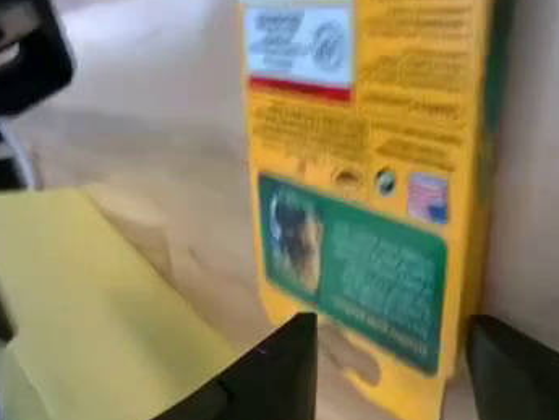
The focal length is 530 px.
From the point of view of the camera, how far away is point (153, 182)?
0.235m

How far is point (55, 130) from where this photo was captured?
0.338 m

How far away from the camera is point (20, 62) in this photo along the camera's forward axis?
190mm

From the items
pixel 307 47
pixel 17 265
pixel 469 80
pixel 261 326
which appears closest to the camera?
pixel 469 80

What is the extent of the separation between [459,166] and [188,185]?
13.6 centimetres

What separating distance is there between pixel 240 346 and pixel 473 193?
0.139 meters

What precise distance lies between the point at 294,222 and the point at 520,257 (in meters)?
0.056

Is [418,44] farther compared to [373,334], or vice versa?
[373,334]

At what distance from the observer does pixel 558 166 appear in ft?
0.281

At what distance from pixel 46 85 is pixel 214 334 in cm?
11.0

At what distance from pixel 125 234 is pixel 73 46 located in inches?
3.71

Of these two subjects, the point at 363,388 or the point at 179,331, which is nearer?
the point at 363,388

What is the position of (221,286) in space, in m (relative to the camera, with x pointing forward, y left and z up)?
(0.207, 0.022, -0.030)

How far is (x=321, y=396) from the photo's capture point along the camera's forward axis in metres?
0.167

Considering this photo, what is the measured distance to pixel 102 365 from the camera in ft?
0.633

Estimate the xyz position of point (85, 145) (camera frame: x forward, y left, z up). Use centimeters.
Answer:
(29.9, 10.3, 3.4)

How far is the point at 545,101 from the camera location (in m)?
0.085

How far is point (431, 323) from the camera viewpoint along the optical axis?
10.3 cm

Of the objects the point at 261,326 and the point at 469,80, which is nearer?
the point at 469,80

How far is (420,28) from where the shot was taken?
89mm

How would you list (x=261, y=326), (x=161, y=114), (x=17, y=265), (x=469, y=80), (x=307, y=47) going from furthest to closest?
(x=17, y=265) → (x=161, y=114) → (x=261, y=326) → (x=307, y=47) → (x=469, y=80)

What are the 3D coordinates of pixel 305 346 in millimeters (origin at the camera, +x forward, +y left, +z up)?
(87, -5, -23)

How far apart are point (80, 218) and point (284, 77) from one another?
0.639ft
